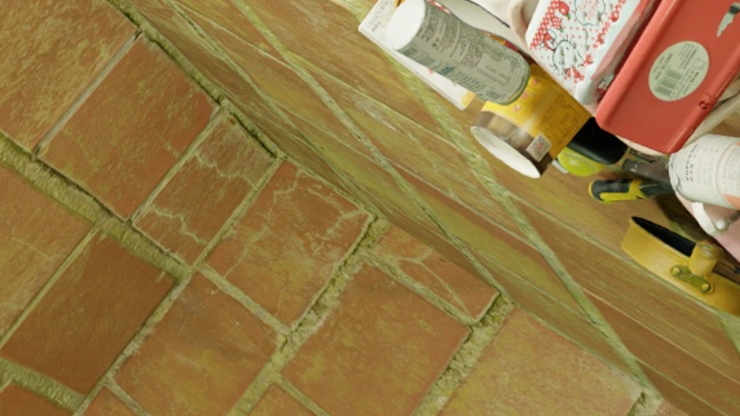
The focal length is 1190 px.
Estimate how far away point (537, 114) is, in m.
1.241
